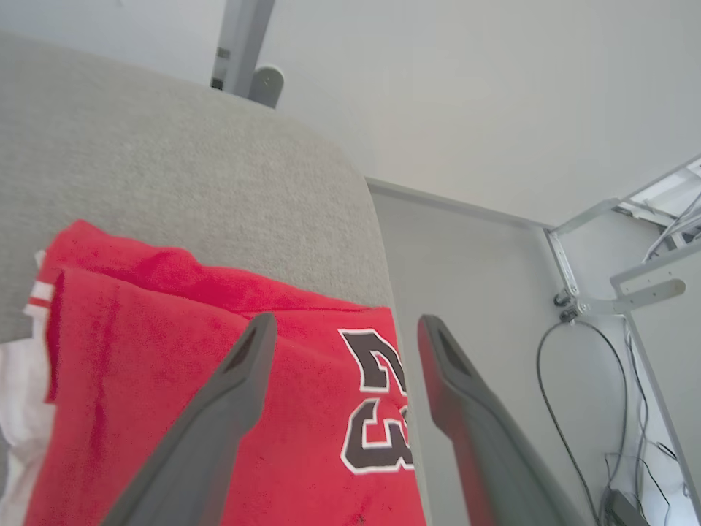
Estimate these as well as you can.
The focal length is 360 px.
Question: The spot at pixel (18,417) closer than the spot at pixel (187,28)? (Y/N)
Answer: Y.

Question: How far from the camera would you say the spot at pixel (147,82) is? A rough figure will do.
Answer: I'd say 269 mm.

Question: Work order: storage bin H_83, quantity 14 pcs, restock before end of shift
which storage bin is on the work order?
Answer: The storage bin is H_83.

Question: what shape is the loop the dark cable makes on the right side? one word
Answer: Arch

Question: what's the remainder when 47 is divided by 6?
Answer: It's 5

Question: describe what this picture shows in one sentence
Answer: Two dark gripper fingers are held over a red garment with the number 23 on it, lying on a grey surface with a pale panel and some cables to the right.

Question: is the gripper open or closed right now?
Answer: The gripper is open.

